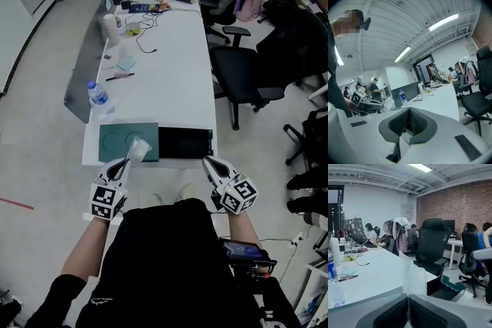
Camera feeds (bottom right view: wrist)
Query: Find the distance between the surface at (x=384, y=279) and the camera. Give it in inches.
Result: Close to 18.1 in.
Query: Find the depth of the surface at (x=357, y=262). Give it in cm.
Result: Roughly 65.9 cm from the viewpoint.
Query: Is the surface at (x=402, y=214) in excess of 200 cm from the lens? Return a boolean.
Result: True
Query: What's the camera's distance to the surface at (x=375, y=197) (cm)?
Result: 317.9 cm from the camera.
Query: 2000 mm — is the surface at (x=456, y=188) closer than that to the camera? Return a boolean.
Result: False
